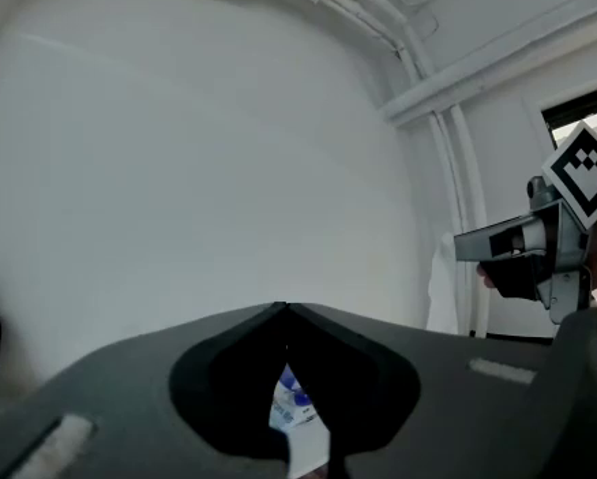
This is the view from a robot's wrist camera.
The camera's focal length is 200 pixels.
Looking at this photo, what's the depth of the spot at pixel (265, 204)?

84.6cm, roughly.

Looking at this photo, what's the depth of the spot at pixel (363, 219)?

116.9cm, roughly.

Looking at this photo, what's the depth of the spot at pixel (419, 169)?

164.4cm, roughly.

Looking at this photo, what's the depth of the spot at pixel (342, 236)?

106.8cm, roughly.

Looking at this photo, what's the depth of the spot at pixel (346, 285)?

106.1cm, roughly.

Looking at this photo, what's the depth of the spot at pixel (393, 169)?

140.4cm, roughly.

